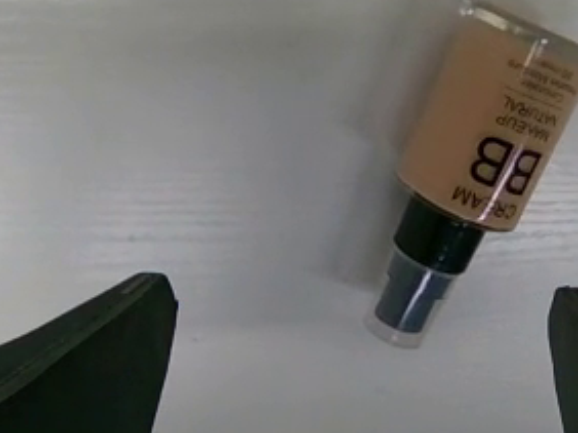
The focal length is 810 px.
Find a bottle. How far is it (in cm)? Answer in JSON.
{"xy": [509, 85], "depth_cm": 19.6}
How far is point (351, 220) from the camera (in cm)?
23.7
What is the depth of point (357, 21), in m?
0.215
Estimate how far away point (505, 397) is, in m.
0.278
